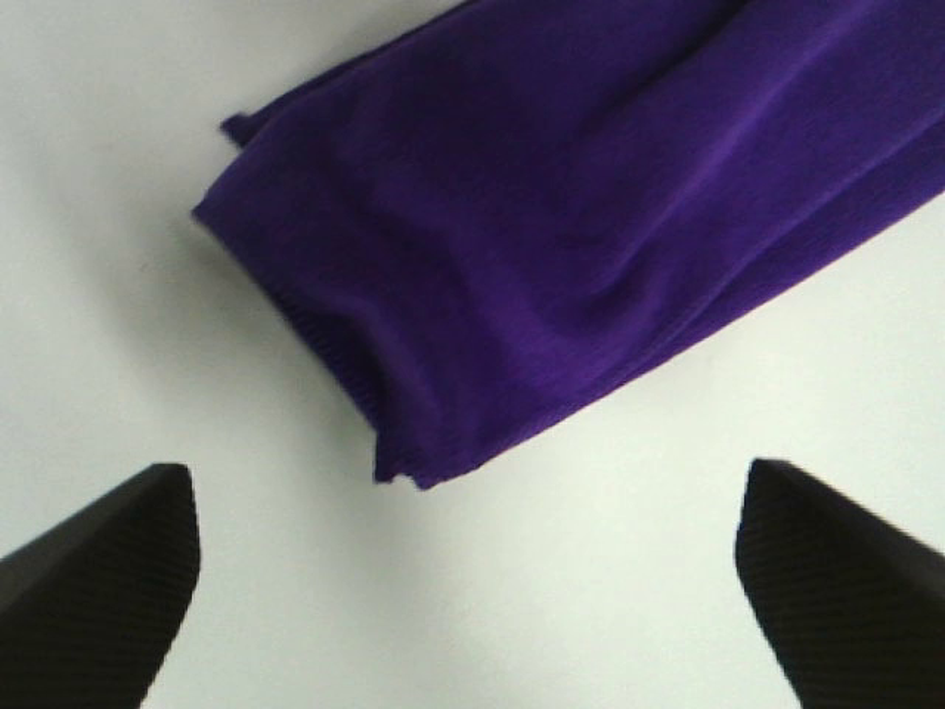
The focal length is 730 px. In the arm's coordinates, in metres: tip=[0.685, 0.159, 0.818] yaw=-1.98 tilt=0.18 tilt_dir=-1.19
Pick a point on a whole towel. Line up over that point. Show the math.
Whole towel: at (520, 203)
Spot straight below the gripper: (430, 380)
Error right in the image ≈ 0.023 m
Error up in the image ≈ 0.045 m
Image right, in the arm's axes = (cos(yaw), sin(yaw)) = (cos(-1.98), sin(-1.98)) = (-0.398, -0.917)
Image up, in the arm's axes = (-sin(yaw), cos(yaw)) = (0.917, -0.398)
Move = error right × image right + error up × image up = 0.023 × (-0.398, -0.917) + 0.045 × (0.917, -0.398) = (0.032, -0.039) m
Target = tip + move = (0.685, 0.159) + (0.032, -0.039) = (0.717, 0.120) m
Length of the move = √(0.032² + (-0.039)²) = 0.050 m
Already lined up (within 0.02 m)? 0.050 ≥ 0.02, so no
